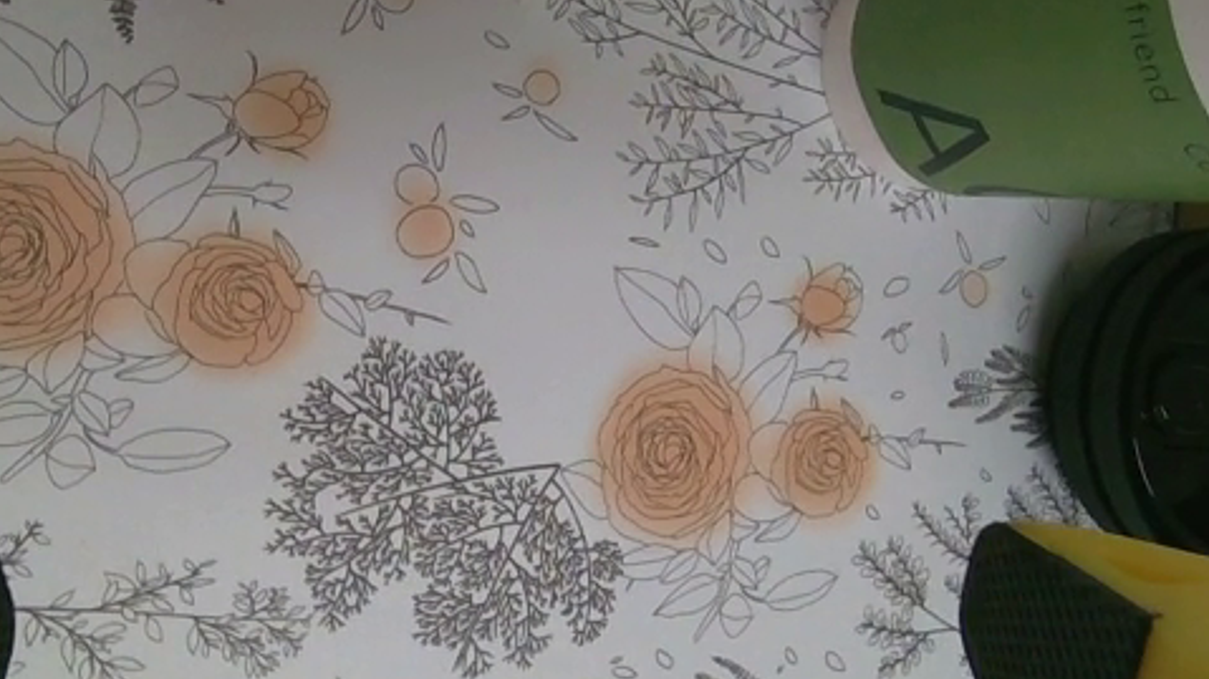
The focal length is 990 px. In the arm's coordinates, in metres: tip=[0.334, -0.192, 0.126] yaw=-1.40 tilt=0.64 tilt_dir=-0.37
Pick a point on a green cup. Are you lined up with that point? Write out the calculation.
Green cup: at (1058, 41)
Spot straight below the gripper: (280, 431)
Error right in the picture ≈ 0.127 m
Error up in the picture ≈ 0.071 m
Picture right, in the arm's axes = (cos(yaw), sin(yaw)) = (cos(-1.40), sin(-1.40)) = (0.170, -0.985)
Picture up, in the arm's axes = (-sin(yaw), cos(yaw)) = (0.985, 0.170)
Move = error right · picture right + error up · picture up = 0.127 · (0.170, -0.985) + 0.071 · (0.985, 0.170) = (0.092, -0.113) m
Goal = tip + move = (0.334, -0.192) + (0.092, -0.113) = (0.426, -0.305) m
Length of the move = √(0.092² + (-0.113)²) = 0.146 m
Lined up (within 0.02 m)? 0.146 ≥ 0.02, so no
